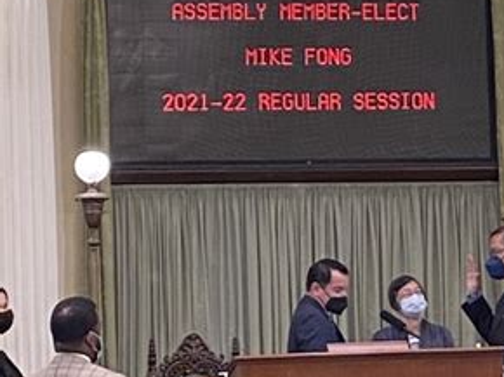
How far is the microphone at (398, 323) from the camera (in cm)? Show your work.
Edge pixels: (380, 311), (413, 334)
Real span parallel to the image plane ~ 23.7 cm
Span in pixels = sqrt((413 - 380)**2 + (334 - 311)**2) = 40 px
Focal length ~ 2290 px
Depth = focal length * real span / span in pixels = 2290 * 23.7 / 40 = 1356.8 cm
